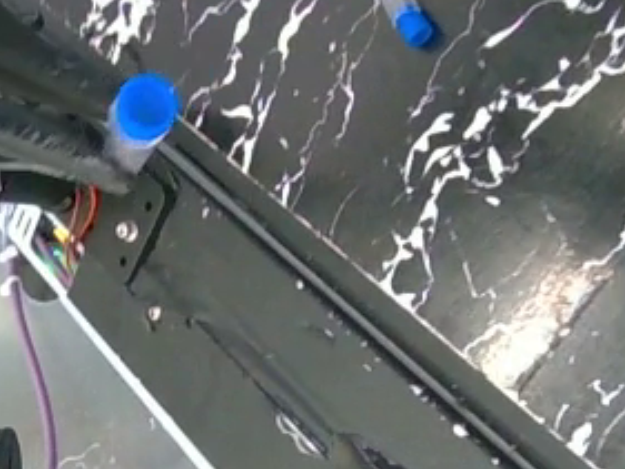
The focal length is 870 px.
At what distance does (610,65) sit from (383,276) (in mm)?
133

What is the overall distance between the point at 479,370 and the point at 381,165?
0.109 meters

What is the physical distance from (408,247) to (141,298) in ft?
0.610

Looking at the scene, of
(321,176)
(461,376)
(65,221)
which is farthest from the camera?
(65,221)

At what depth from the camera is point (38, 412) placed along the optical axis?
1.940 feet

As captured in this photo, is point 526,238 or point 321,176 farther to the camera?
point 321,176

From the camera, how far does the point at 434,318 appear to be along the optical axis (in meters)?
0.414

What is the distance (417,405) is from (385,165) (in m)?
0.116

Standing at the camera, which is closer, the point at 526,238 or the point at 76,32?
the point at 526,238

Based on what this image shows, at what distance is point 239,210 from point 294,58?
86 mm

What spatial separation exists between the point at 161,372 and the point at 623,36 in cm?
30.3

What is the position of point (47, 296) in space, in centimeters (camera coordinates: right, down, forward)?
(-18.6, 4.3, 59.4)

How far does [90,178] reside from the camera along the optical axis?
223 mm

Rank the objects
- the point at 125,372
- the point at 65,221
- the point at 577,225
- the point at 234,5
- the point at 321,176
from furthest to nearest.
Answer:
the point at 65,221 → the point at 125,372 → the point at 234,5 → the point at 321,176 → the point at 577,225

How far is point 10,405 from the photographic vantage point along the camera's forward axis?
2.022ft

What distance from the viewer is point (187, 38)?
20.61 inches

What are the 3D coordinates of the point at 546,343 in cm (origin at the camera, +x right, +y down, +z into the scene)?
(9.7, 4.7, 38.2)

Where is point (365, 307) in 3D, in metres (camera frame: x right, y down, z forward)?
(0.025, 0.037, 0.438)

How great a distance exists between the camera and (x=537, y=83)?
394mm

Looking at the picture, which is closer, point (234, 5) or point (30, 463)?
point (234, 5)

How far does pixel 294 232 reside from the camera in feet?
1.531

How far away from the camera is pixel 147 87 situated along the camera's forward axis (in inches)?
7.16

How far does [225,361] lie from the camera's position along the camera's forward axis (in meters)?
0.486
